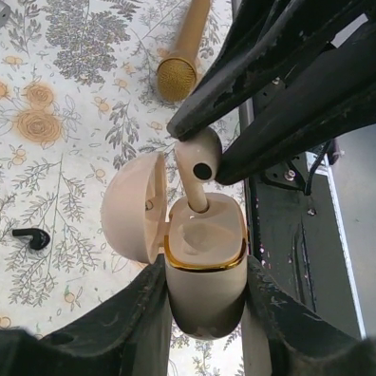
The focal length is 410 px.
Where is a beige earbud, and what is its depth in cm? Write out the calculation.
Pixel: (198, 159)
Edge pixels: (181, 175), (217, 166)
Size in the image = sqrt((217 - 181)^2 + (175 - 166)^2) = 37 px
Physical size ≈ 1.1 cm
Depth = focal length * physical size / size in the image = 410 * 1.1 / 37 = 12.2 cm
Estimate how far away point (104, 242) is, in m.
0.381
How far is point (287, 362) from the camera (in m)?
0.061
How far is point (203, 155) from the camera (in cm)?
11.9
